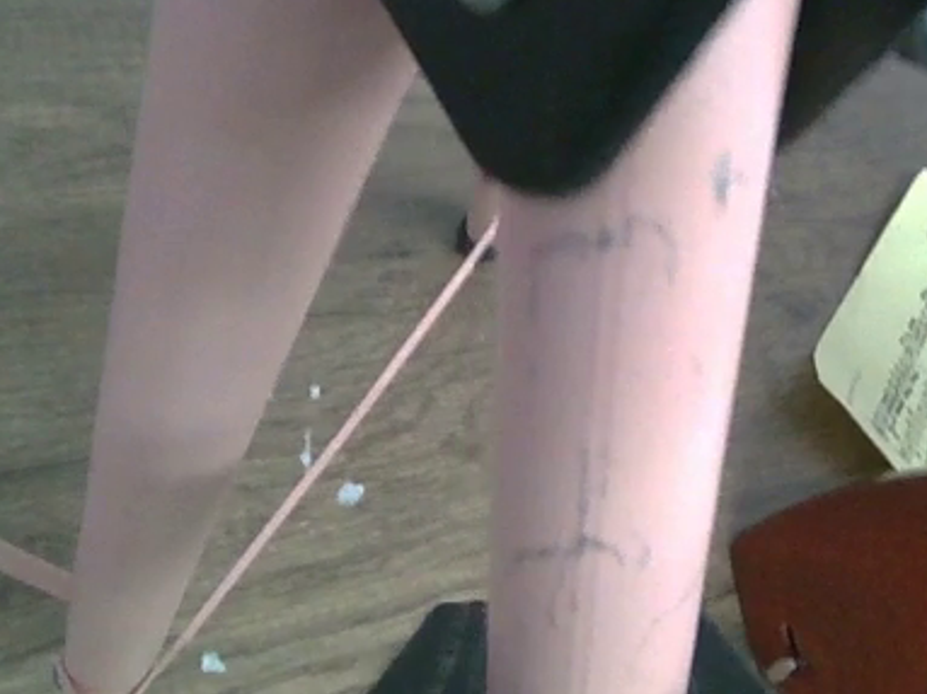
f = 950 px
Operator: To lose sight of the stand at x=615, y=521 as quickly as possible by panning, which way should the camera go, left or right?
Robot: left
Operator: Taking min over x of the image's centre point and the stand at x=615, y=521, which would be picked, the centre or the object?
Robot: the centre
